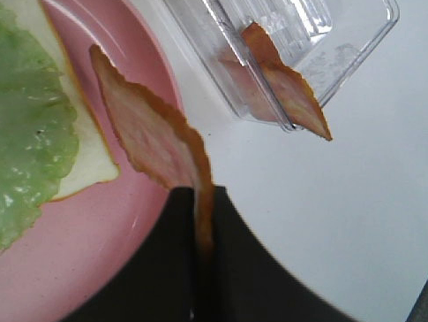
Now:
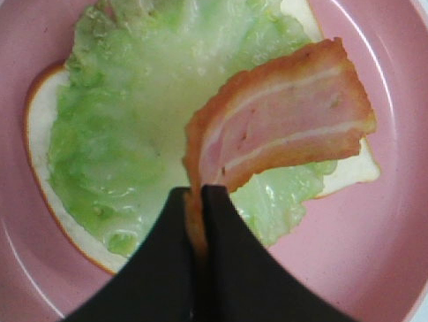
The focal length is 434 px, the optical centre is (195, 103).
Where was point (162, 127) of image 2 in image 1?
out of view
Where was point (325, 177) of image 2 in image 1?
[62, 180]
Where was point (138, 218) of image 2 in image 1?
out of view
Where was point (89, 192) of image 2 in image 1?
out of view
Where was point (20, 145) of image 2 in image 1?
out of view
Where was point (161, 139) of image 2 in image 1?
out of view
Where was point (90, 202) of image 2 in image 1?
out of view
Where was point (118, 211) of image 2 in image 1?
out of view
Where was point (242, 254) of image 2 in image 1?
on the gripper
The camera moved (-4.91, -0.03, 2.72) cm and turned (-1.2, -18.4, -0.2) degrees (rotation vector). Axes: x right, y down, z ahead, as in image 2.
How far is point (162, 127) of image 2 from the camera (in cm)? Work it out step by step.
Same point in image 1: out of view, so can't triangulate
Depth ≈ 16.5 cm
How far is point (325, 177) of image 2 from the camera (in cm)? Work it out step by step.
Same point in image 1: (62, 180)
Lens distortion: small
Corrected for the turn = (62, 180) rotated by (1.2, 18.4, 0.2) degrees = (205, 167)
Shift in x = 205 - 325 = -120 px
Pixels from centre = 205 - 195 = 10 px
Depth = (focal length * move right - pixels from centre * move ahead) / shift = (434 * (-4.91) - 10 * 2.72) / (-120) = (-2130.94 - 27.2) / (-120) = -2158.14 / (-120) = 18.0 cm
